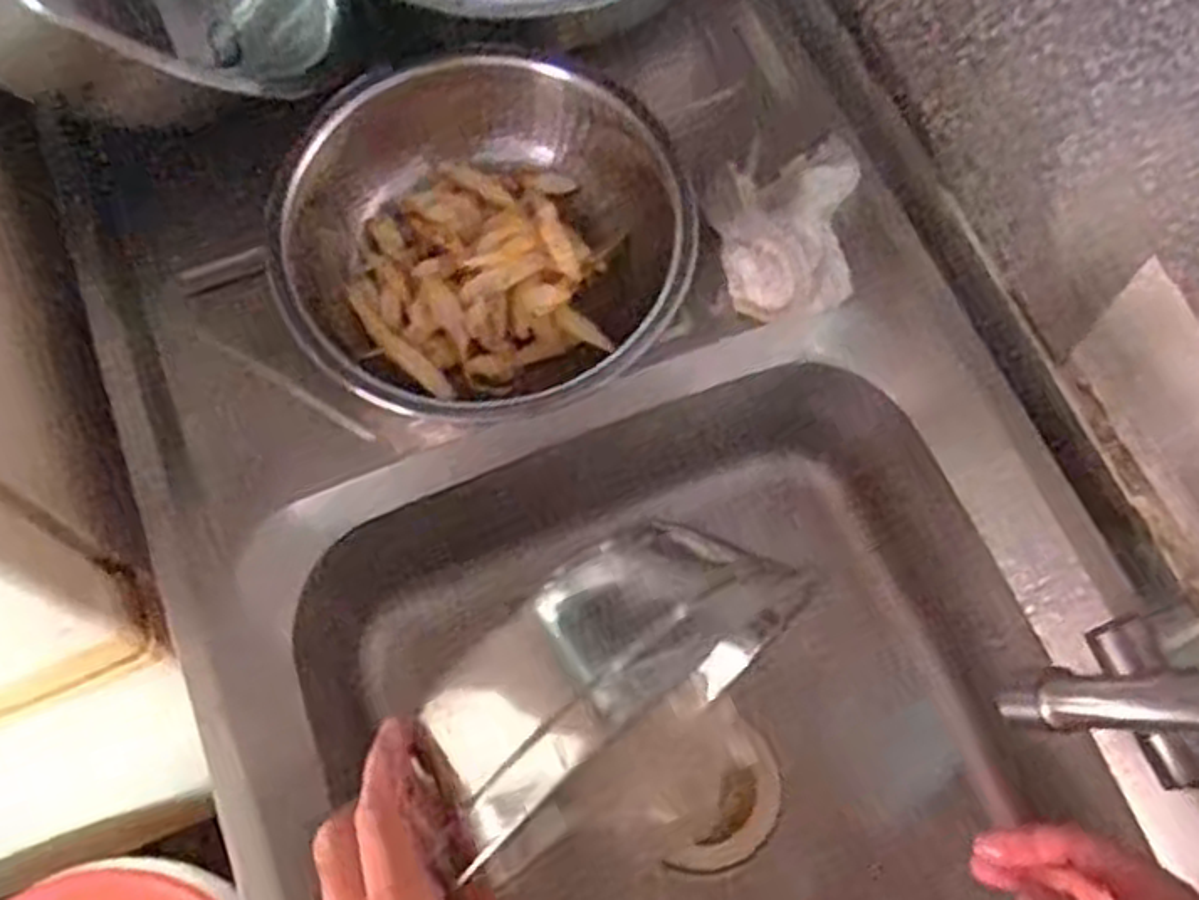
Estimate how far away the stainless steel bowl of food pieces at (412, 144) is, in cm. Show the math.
Opposite edges: (267, 224), (701, 227)
Physical span ~ 25.5 cm
Span in pixels = sqrt((701 - 267)**2 + (227 - 224)**2) = 434 px
Focal length ~ 1070 px
Depth = focal length * physical span / span in pixels = 1070 * 25.5 / 434 = 62.9 cm
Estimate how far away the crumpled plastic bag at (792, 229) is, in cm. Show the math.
Opposite edges: (831, 134), (831, 309)
Physical span ~ 10.8 cm
Span in pixels = 309 - 134 = 175 px
Depth = focal length * physical span / span in pixels = 1070 * 10.8 / 175 = 66.0 cm
